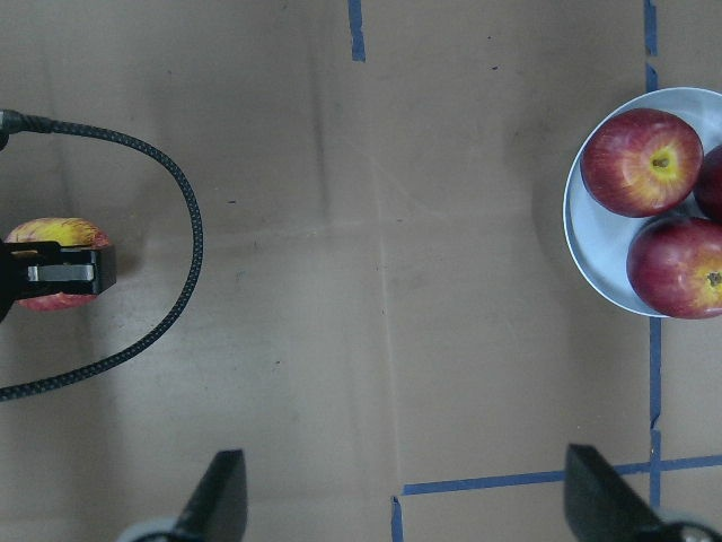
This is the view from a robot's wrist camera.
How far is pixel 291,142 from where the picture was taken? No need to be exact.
approximately 423 mm
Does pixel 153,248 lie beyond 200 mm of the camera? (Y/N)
Y
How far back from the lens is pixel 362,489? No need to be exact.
approximately 465 mm
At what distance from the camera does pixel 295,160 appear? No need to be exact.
approximately 425 mm
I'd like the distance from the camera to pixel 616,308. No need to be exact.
approximately 447 mm
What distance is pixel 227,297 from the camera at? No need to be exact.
approximately 439 mm
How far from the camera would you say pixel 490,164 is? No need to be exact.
approximately 429 mm
